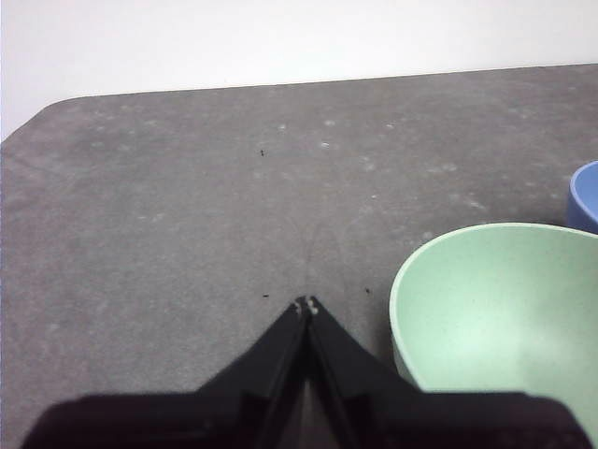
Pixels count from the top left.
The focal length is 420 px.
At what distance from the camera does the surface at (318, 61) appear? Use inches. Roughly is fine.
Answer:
30 inches.
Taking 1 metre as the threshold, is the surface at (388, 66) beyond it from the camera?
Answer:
No.
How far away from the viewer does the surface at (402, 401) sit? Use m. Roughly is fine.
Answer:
0.06 metres.
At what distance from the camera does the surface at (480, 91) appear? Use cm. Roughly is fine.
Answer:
69 centimetres.
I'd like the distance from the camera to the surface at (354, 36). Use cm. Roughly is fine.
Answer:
75 centimetres.
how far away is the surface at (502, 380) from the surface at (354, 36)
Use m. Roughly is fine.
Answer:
0.66 metres.
